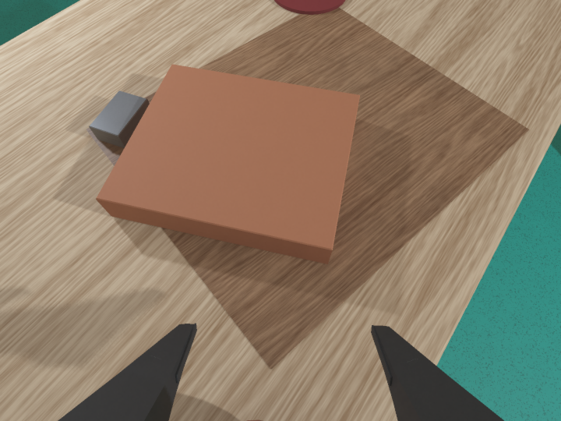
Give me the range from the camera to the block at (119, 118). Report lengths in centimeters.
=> about 31.2 cm
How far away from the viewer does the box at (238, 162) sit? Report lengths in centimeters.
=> about 27.6 cm
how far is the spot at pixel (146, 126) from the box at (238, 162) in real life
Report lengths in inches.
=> about 3.4 in
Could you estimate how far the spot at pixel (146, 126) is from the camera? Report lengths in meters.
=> about 0.294 m
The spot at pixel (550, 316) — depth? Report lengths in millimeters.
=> about 1077 mm
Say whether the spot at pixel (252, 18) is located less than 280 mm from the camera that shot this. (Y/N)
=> N
